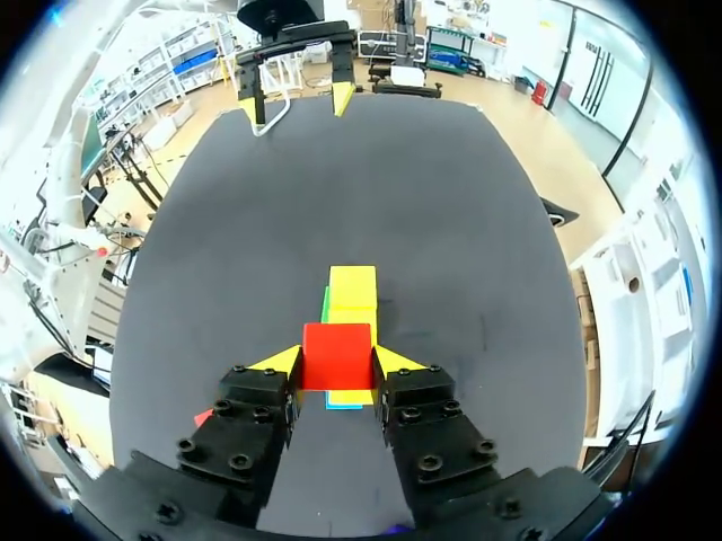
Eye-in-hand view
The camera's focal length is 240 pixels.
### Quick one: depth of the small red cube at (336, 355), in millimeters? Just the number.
102

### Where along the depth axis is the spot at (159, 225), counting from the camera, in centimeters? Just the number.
31.3

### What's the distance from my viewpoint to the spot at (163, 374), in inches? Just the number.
8.0

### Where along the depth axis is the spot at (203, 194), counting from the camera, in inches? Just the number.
13.2

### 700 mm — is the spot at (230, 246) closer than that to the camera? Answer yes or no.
Yes.

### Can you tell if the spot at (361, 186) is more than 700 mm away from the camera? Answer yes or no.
No.

